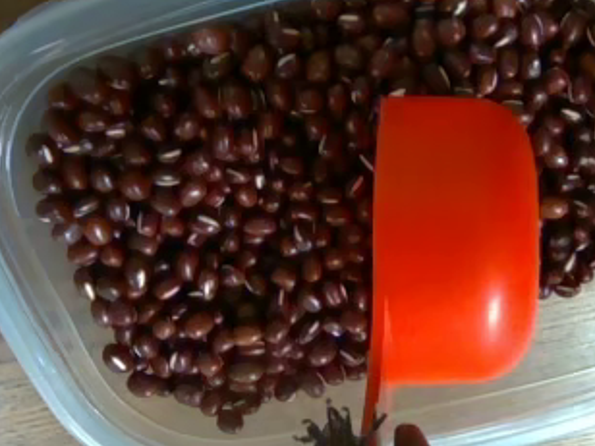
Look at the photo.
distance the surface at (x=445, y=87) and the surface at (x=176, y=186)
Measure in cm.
~6.5 cm
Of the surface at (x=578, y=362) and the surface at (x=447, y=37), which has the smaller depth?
the surface at (x=447, y=37)
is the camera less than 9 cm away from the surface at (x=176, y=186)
no
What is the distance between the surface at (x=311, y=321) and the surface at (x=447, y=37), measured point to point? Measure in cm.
~7.5 cm
